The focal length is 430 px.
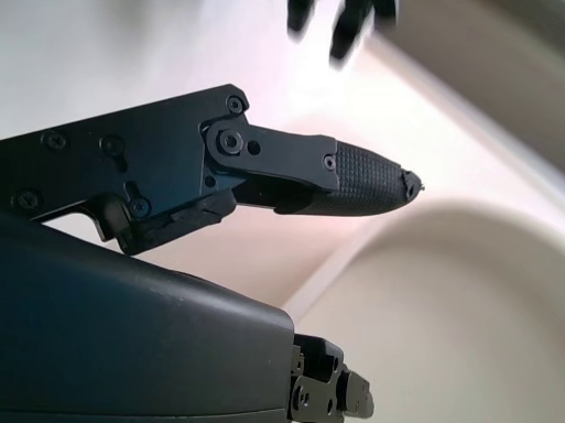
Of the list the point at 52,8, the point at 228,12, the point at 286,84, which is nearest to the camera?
the point at 52,8

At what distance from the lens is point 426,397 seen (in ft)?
2.42

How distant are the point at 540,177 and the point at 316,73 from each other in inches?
22.23

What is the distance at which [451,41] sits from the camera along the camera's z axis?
1.17 metres

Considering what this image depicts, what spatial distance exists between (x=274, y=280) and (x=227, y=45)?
1.056 ft

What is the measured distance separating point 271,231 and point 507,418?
0.54 m

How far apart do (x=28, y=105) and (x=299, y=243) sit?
0.42 metres

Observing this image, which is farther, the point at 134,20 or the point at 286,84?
the point at 286,84

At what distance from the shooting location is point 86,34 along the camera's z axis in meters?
0.31

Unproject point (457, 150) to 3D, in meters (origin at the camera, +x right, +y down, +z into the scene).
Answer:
(0.342, -0.120, 0.857)

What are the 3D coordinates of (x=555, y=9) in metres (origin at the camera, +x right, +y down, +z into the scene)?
(0.670, -0.497, 1.072)

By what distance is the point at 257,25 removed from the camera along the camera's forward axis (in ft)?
1.52

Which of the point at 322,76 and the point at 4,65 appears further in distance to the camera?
the point at 322,76

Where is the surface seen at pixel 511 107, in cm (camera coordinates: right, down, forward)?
(62.2, -28.3, 118.9)

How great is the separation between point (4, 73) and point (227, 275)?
0.39 m

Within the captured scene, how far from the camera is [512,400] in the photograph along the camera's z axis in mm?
781

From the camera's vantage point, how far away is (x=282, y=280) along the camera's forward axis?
621 mm

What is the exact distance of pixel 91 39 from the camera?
1.038ft

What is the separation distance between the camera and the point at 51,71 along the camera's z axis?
1.013 ft

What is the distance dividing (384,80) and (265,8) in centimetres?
46.3

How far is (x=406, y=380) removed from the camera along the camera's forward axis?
2.420ft

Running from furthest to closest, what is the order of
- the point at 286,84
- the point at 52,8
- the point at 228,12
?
the point at 286,84
the point at 228,12
the point at 52,8

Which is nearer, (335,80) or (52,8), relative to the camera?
(52,8)
